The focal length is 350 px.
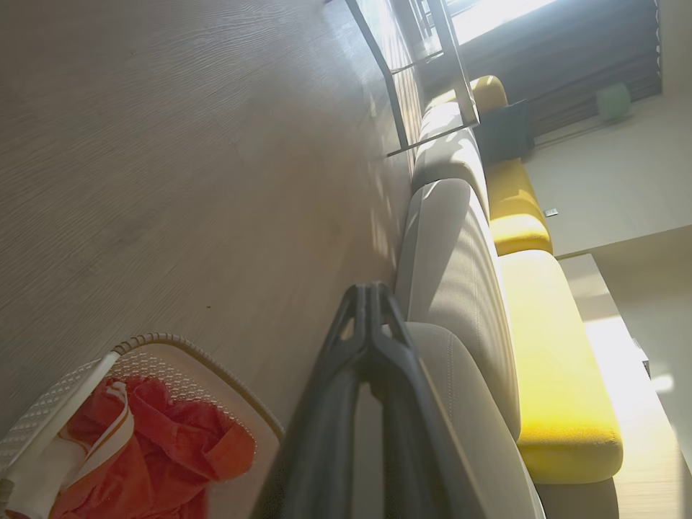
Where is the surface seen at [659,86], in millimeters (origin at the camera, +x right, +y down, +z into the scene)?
(2399, -1323, 2375)

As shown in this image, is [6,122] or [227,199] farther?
[227,199]

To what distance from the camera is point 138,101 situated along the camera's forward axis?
578 mm

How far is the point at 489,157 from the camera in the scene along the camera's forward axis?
2382mm

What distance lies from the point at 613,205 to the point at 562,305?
1003 millimetres

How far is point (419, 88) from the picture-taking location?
2223 mm

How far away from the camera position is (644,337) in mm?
1745

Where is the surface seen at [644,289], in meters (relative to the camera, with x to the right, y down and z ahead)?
(1.758, 0.180, 1.902)

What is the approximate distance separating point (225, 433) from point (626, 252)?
2.256 m

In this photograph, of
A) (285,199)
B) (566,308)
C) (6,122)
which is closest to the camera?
(6,122)

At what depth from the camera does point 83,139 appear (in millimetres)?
494

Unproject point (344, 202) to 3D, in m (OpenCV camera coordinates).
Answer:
(-0.005, -0.176, 1.065)

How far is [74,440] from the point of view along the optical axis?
0.344m

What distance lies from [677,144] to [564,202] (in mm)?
862

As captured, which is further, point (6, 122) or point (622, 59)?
point (622, 59)

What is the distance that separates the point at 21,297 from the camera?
0.402 meters

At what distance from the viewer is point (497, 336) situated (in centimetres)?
102.2

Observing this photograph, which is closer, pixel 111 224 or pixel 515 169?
pixel 111 224

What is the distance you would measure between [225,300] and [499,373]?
29.35 inches

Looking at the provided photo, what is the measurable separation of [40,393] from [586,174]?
2.793m

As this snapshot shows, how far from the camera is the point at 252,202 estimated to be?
0.742 meters

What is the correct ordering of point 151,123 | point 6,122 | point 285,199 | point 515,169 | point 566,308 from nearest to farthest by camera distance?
point 6,122
point 151,123
point 285,199
point 566,308
point 515,169

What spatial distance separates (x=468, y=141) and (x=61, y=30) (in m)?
1.676
